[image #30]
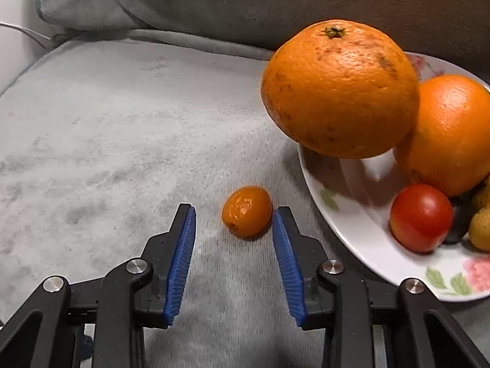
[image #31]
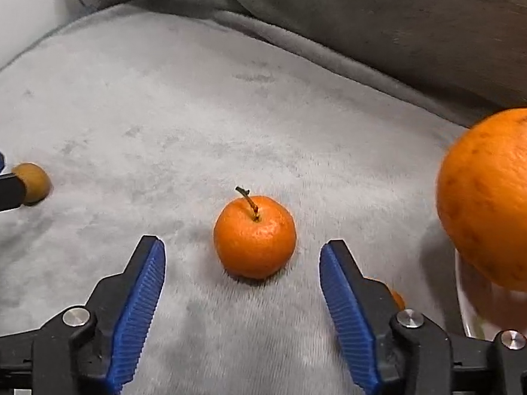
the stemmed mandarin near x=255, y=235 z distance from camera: 14.9 cm.
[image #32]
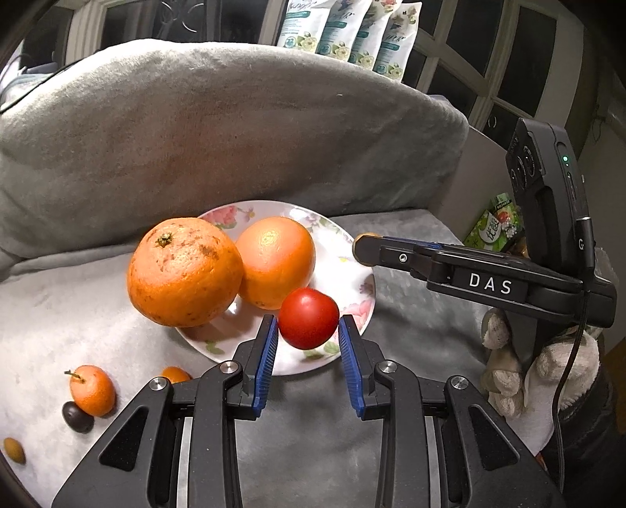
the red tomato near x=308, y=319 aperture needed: 3.0 cm.
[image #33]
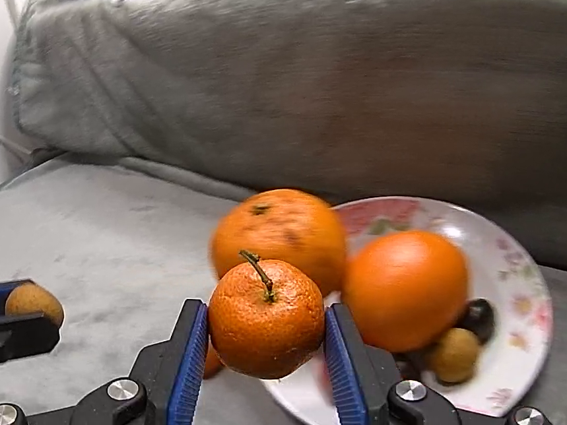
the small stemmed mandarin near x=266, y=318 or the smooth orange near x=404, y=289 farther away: The smooth orange.
